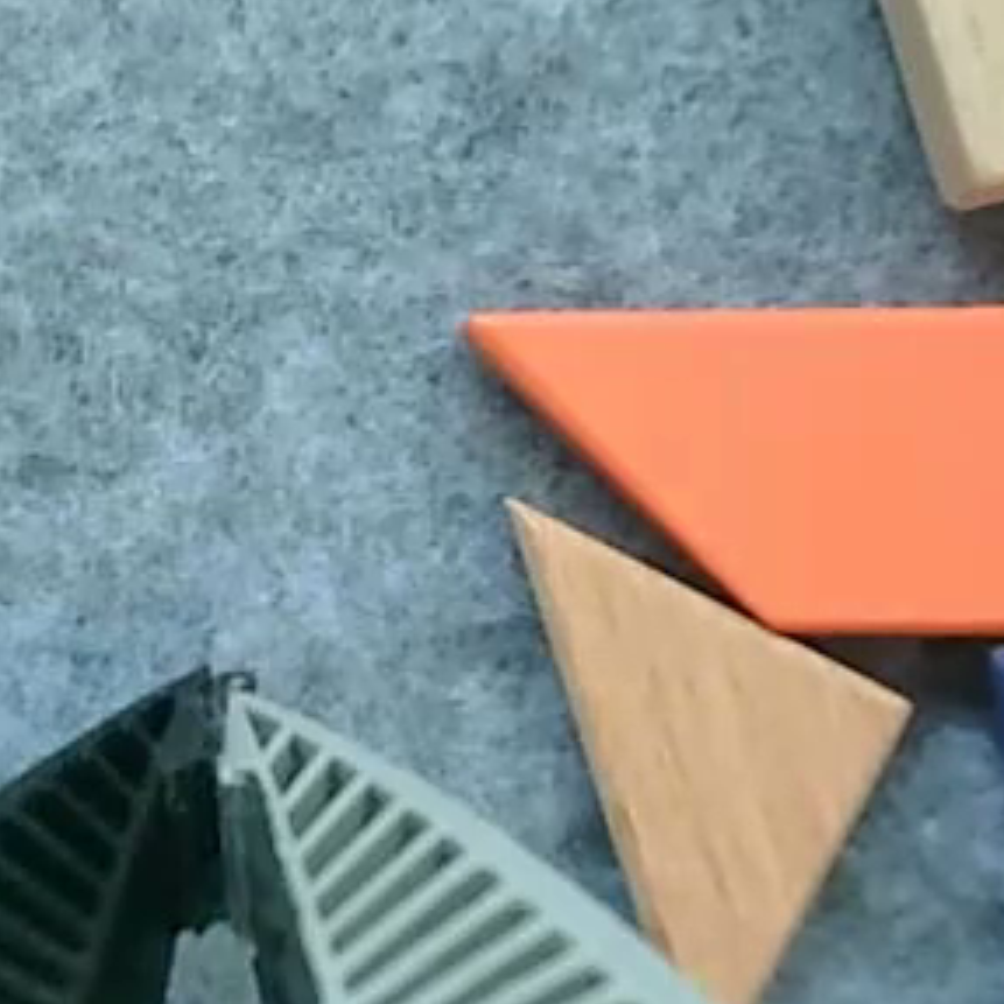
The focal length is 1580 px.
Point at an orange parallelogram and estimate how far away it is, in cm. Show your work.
Position in the image: (872, 470)
Opposite edges: (942, 631), (946, 309)
Span in pixels = √((946 − 942)² + (631 − 309)²) = 322 px
True span ≈ 2.4 cm
Depth = focal length × true span / span in pixels = 1580 × 2.4 / 322 = 11.8 cm
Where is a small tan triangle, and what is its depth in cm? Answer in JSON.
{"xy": [732, 743], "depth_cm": 12.0}
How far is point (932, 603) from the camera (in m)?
0.119
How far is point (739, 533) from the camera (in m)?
0.121
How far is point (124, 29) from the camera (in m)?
0.139
